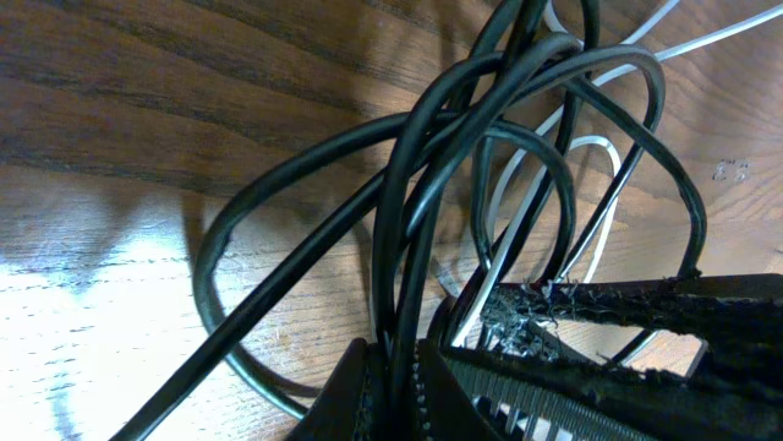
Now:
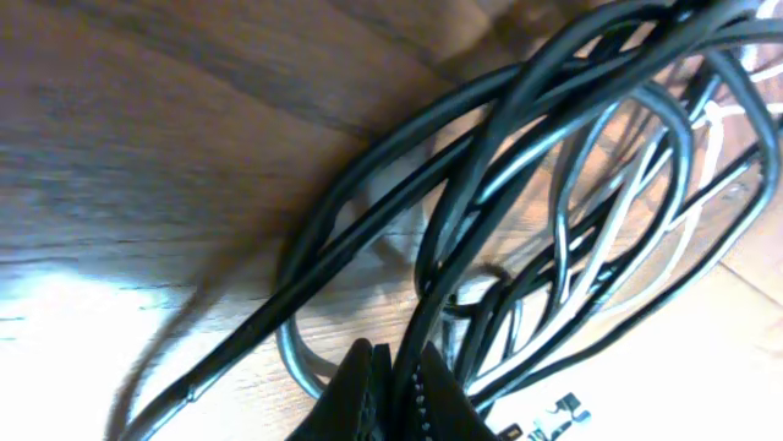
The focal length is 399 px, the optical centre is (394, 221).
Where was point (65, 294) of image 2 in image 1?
out of view
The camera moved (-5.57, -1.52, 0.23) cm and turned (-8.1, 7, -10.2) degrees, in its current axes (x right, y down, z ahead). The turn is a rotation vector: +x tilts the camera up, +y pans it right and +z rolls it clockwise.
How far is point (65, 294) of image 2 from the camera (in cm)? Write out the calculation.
Same point in image 1: out of view, so can't triangulate
Estimated depth: about 5.6 cm
